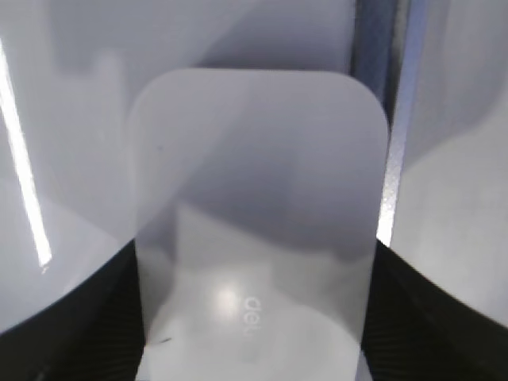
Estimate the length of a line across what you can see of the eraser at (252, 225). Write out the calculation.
Actual size: about 5.6 cm
Edge pixels: (144, 225), (376, 225)
Size in the image = 376 - 144 = 232 px
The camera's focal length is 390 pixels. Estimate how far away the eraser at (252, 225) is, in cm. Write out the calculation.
Distance from the camera = focal length * actual size / size in the image = 390 * 5.6 / 232 = 9.4 cm
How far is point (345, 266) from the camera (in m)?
0.097
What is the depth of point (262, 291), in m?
0.100
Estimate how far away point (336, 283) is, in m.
0.099
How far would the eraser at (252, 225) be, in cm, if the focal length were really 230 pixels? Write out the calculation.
Distance from the camera = focal length * actual size / size in the image = 230 * 5.6 / 232 = 5.6 cm
